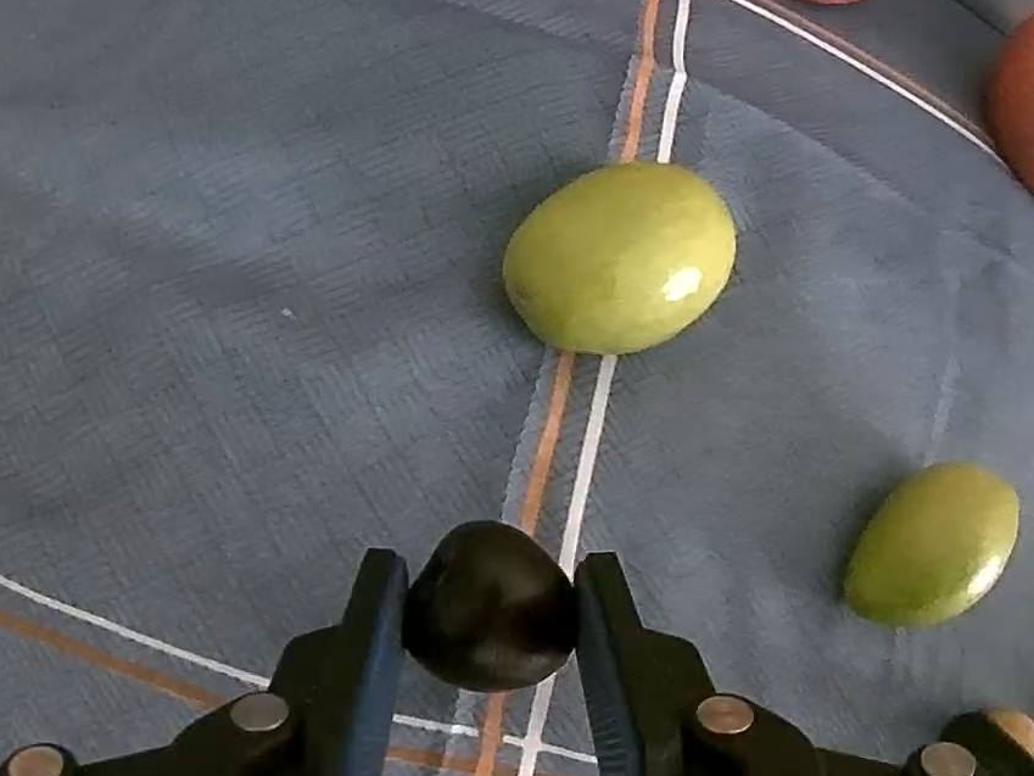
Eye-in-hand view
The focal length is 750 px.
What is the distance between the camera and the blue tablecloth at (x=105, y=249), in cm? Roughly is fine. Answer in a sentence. From where the picture was taken, the blue tablecloth at (x=105, y=249) is about 15 cm away.
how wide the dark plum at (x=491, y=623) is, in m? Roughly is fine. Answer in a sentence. To grasp the dark plum at (x=491, y=623), the gripper must open about 0.03 m.
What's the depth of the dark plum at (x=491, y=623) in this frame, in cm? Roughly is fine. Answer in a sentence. In camera coordinates, the dark plum at (x=491, y=623) has a depth of 11 cm.
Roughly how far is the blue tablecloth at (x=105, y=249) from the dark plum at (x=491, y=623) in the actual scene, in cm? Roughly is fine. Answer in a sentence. The estimated distance from the dark plum at (x=491, y=623) to the blue tablecloth at (x=105, y=249) is 11 cm.
